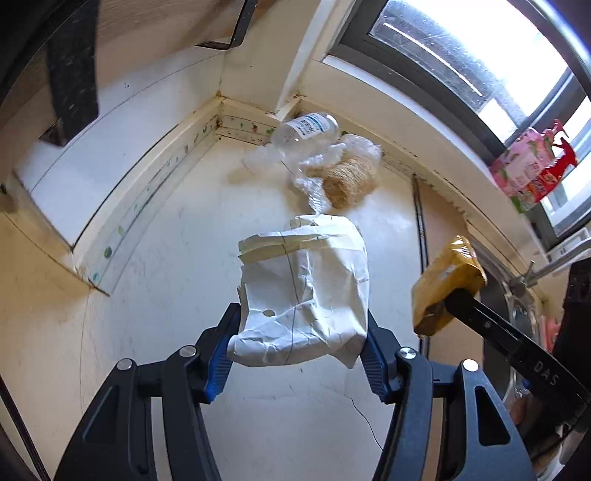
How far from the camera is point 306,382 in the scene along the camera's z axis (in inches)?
6.42

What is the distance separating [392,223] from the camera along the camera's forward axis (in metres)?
0.287

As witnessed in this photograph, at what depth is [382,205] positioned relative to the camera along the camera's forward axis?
0.969ft

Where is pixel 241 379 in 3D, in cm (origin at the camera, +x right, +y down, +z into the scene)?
(-4.0, 9.6, 14.8)

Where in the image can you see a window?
(480, 63)

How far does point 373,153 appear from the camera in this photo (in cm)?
27.4

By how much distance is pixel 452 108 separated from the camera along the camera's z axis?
340mm

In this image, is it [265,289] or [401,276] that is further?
[401,276]

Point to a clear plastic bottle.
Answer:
[307, 130]

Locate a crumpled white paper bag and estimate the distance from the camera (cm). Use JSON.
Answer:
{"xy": [307, 292], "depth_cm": 8.8}

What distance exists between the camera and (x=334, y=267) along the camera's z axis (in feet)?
0.298

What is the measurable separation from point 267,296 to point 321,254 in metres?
0.027

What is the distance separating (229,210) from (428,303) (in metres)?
0.183

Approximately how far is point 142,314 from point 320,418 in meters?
0.165

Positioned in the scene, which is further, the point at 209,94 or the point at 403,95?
the point at 403,95

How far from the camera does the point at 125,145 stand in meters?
0.130

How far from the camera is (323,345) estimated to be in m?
0.073

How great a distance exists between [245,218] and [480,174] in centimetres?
44.4

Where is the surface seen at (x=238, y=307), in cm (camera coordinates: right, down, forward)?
(-2.4, 2.5, 9.5)

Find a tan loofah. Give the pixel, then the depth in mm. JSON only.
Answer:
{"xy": [349, 180], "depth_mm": 230}

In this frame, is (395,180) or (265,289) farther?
(395,180)
